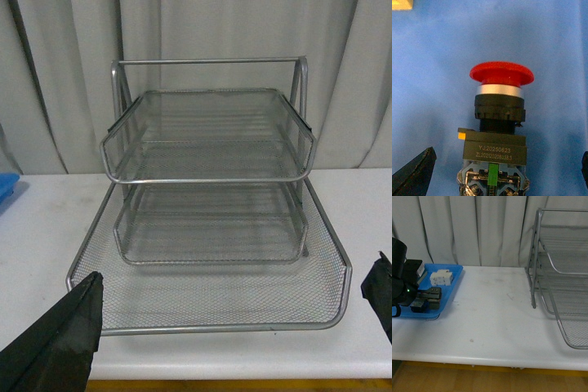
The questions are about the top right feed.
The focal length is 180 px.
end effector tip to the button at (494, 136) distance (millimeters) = 15
